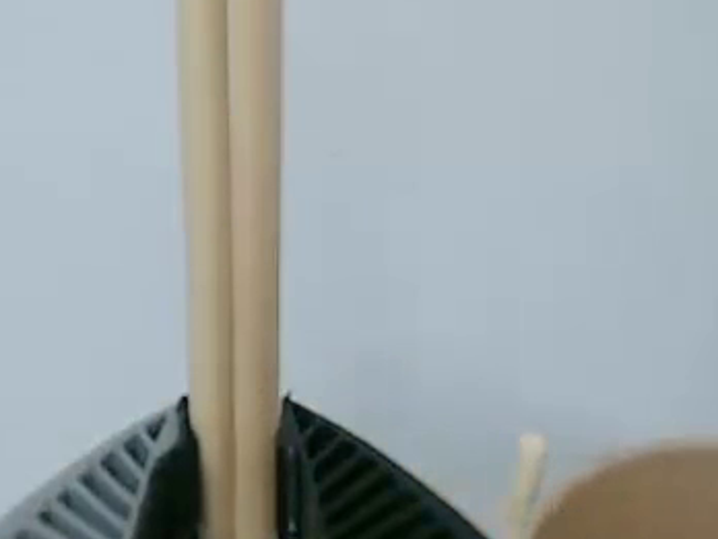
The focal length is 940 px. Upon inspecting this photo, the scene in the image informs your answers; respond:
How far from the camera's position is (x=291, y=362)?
34.1cm

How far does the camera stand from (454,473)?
374 millimetres

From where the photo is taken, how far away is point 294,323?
33.4 cm

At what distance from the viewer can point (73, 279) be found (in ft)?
1.02

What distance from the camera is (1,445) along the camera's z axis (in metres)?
0.32
